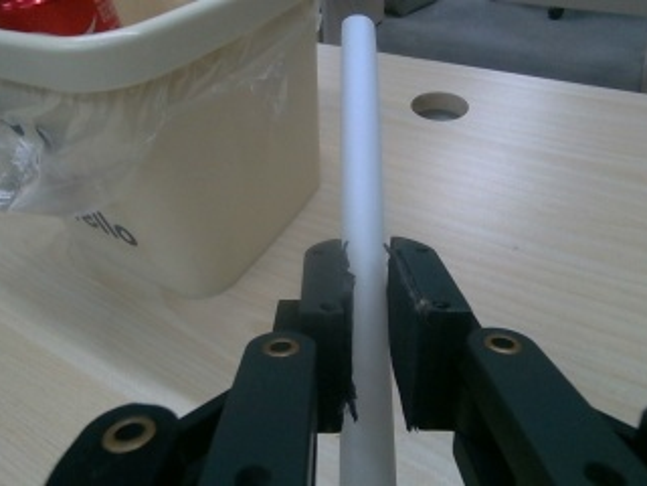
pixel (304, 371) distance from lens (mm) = 63
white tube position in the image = (360, 152)
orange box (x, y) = orange box not found
